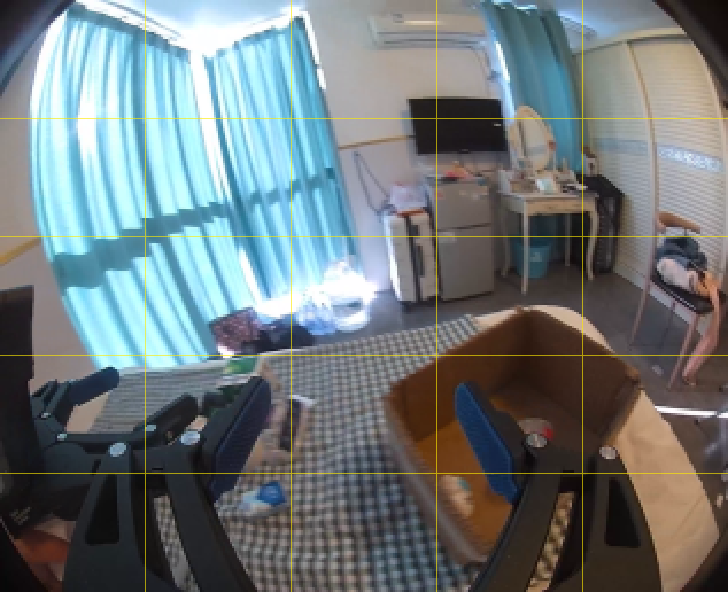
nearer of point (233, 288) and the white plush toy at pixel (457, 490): white plush toy at pixel (457, 490)
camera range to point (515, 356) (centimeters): 39
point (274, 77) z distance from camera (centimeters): 151
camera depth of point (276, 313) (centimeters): 204
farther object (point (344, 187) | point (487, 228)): point (344, 187)
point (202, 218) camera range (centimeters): 158
